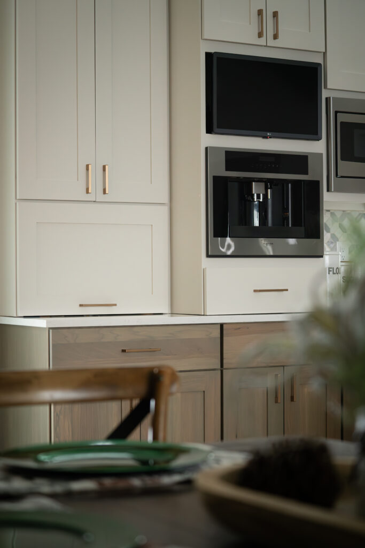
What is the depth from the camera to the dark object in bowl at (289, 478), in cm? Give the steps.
Edges: (242, 467), (340, 492)
True size across the line of sight ≈ 13.1 cm
Size in pixels = √((340 - 242)² + (492 - 467)²) = 101 px
Focal length ≈ 1250 px
Depth = focal length × true size / size in pixels = 1250 × 13.1 / 101 = 162.1 cm
